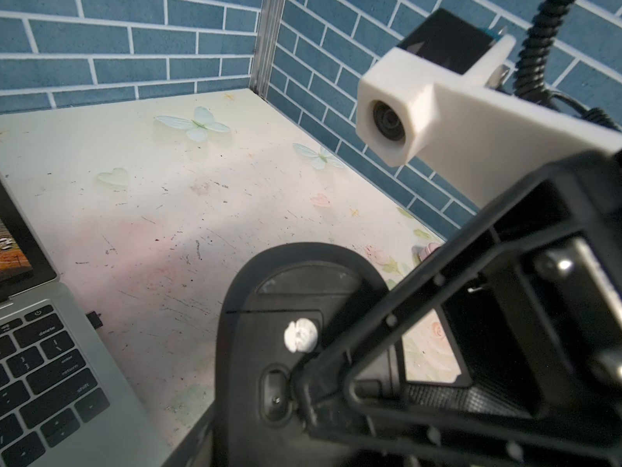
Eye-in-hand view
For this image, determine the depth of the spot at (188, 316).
25.6 cm
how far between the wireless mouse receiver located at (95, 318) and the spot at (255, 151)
33.7 cm
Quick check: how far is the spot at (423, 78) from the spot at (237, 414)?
11.2 cm
